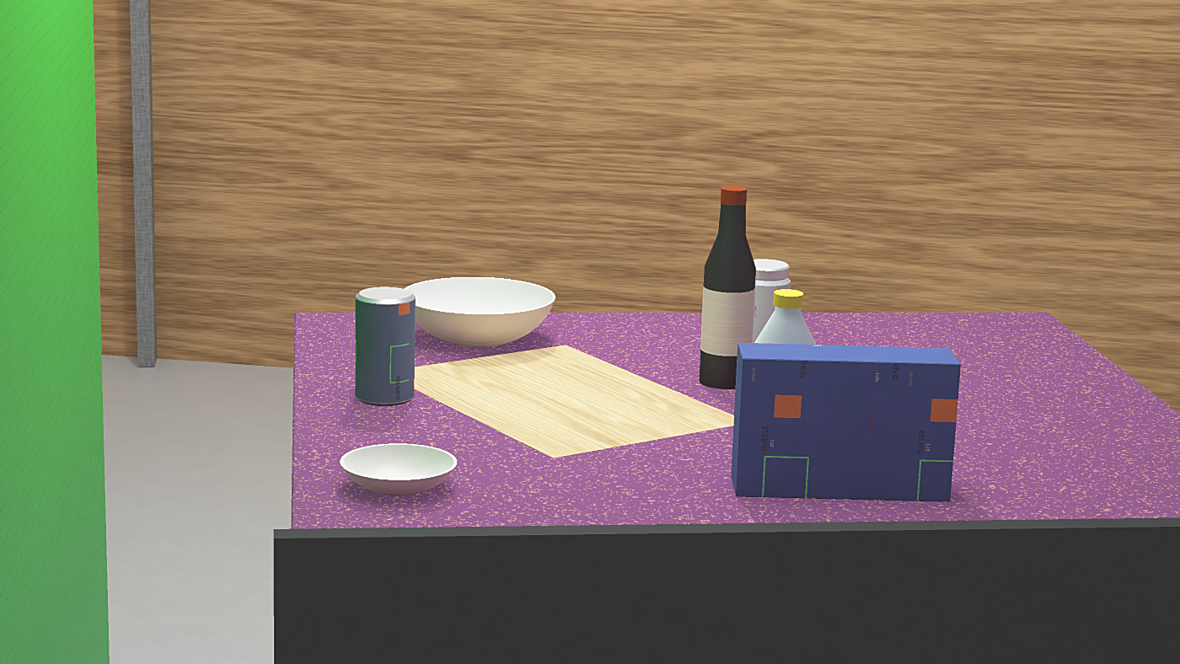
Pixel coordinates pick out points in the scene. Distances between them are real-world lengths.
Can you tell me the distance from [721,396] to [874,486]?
1.227ft

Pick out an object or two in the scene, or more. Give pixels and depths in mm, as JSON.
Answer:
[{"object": "box", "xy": [844, 422], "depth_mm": 2173}, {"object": "can", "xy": [384, 346], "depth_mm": 2431}]

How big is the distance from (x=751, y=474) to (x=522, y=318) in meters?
0.559

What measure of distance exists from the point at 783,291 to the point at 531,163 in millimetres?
3234

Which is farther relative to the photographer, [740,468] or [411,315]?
[411,315]

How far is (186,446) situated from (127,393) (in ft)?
1.484

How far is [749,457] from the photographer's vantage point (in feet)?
7.155

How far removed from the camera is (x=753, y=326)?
2652mm

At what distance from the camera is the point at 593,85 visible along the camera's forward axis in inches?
212.25

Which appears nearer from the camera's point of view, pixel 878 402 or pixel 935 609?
pixel 935 609

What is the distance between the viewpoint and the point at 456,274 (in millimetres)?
5559

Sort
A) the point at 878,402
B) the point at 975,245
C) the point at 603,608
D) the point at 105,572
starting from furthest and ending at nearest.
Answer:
1. the point at 975,245
2. the point at 105,572
3. the point at 878,402
4. the point at 603,608

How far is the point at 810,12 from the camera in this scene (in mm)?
5275

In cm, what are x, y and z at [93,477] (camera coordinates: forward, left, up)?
(273.1, 61.2, -17.9)

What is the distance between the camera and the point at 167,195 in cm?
561.4

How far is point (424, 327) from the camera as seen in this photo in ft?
8.836

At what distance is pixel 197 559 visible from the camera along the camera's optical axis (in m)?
4.336

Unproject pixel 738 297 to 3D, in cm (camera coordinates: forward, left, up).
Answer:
(253.5, -17.0, 3.9)
